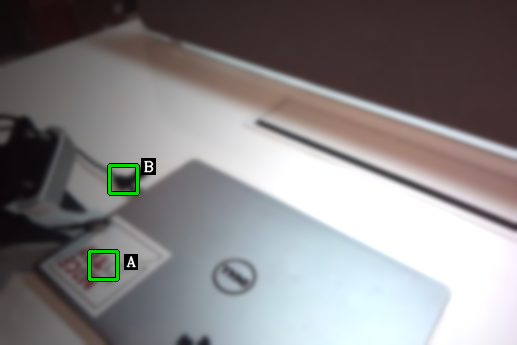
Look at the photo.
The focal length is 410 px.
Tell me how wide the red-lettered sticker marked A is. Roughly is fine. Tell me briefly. Best guess: 91 mm.
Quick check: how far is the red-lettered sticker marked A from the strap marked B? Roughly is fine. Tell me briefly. Looks like 145 mm.
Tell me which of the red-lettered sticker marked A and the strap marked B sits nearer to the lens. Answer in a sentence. The red-lettered sticker is in front.
